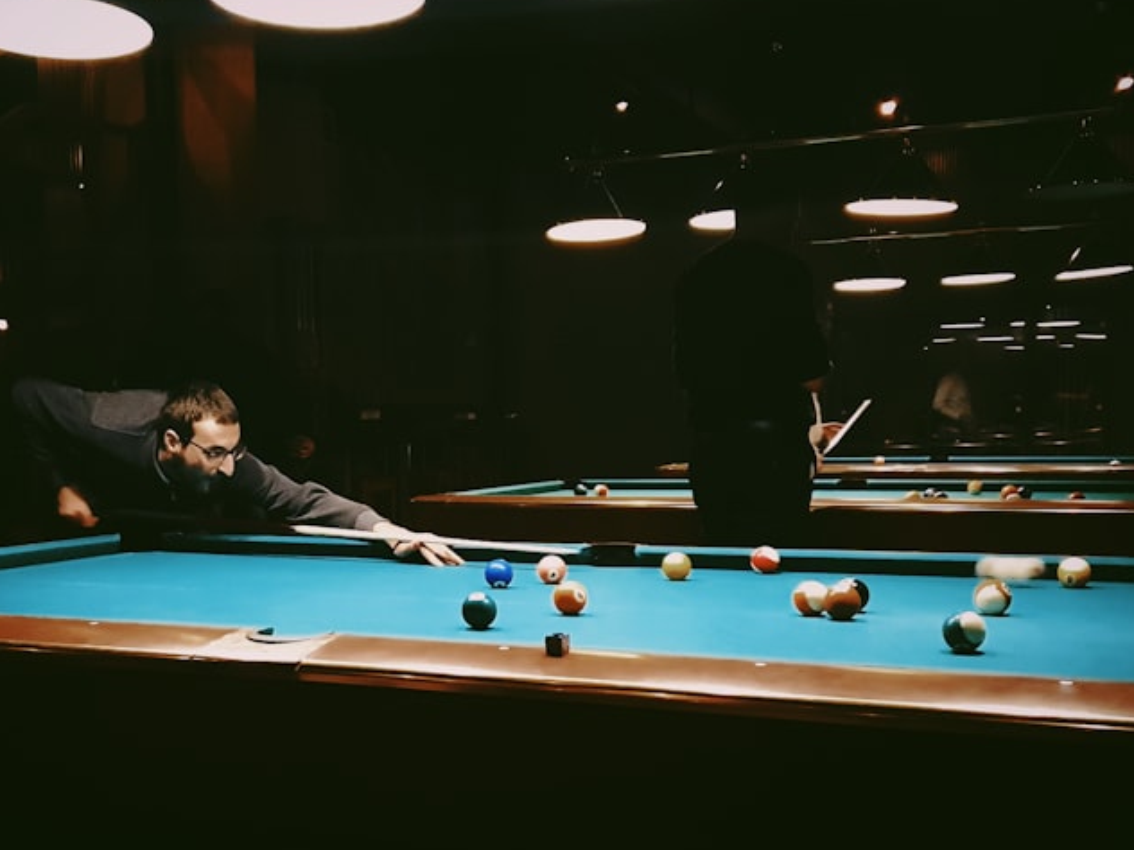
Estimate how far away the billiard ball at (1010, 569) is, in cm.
226.6
